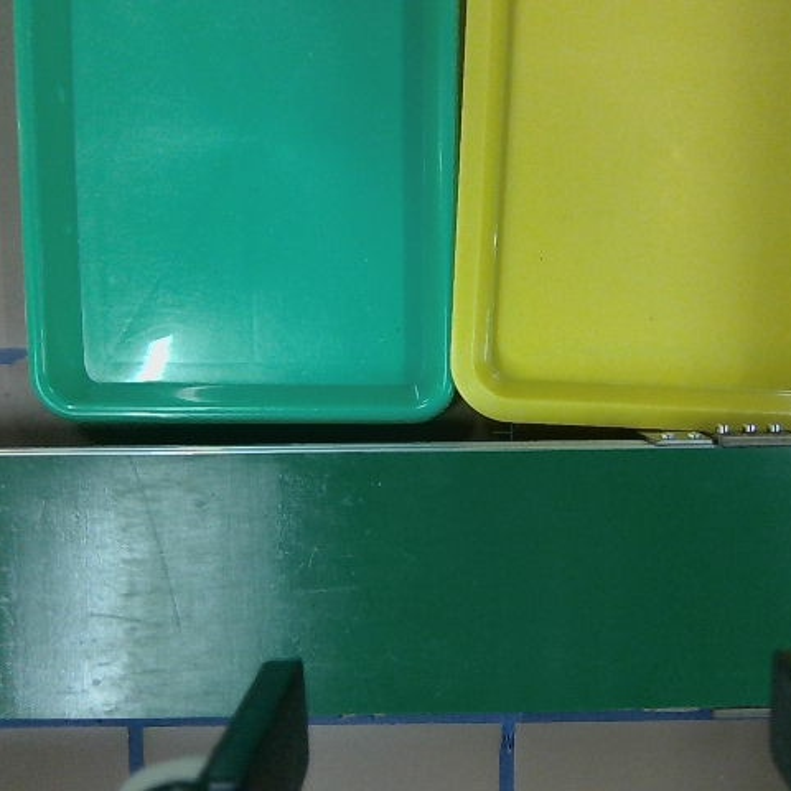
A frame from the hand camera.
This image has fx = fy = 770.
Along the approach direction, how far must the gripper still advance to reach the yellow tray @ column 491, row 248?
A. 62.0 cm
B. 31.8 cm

B

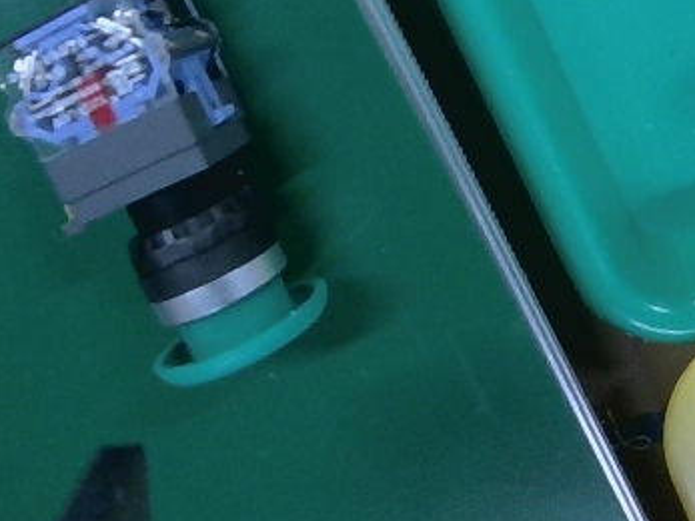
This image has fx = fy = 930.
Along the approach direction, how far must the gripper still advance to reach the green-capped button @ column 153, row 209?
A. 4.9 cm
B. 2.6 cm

B

